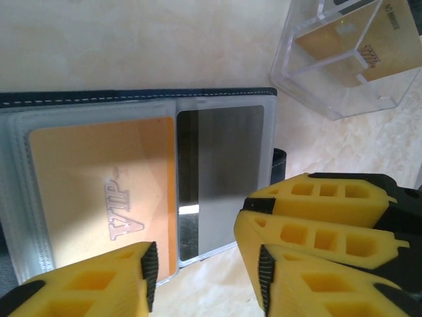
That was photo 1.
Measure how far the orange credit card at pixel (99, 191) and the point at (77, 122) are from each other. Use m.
0.028

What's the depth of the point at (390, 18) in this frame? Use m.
0.142

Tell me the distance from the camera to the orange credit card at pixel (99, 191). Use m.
0.102

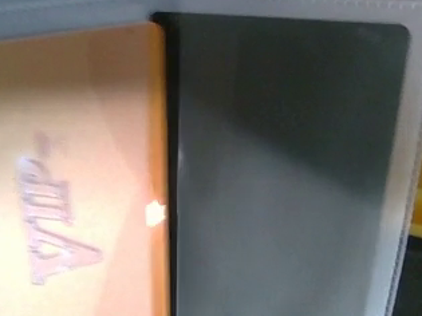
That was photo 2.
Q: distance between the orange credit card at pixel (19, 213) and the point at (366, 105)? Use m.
0.071

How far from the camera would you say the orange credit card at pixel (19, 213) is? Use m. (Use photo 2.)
0.101

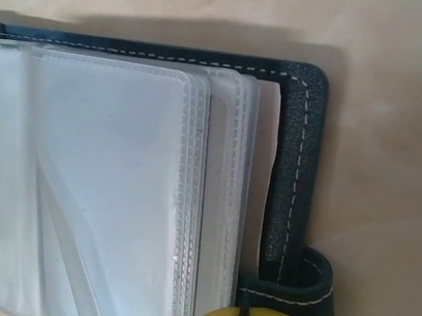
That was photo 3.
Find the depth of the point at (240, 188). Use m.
0.084

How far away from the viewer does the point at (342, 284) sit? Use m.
0.090

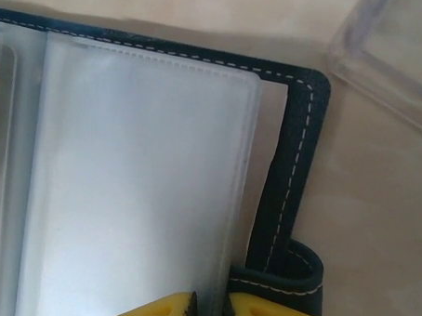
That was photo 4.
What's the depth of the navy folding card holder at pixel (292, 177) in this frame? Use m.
0.088

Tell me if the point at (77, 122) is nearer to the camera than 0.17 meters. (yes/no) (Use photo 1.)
Yes

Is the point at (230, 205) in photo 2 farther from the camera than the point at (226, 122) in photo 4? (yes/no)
Yes

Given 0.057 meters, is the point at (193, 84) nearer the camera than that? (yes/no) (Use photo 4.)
No

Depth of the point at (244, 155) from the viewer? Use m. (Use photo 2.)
0.118

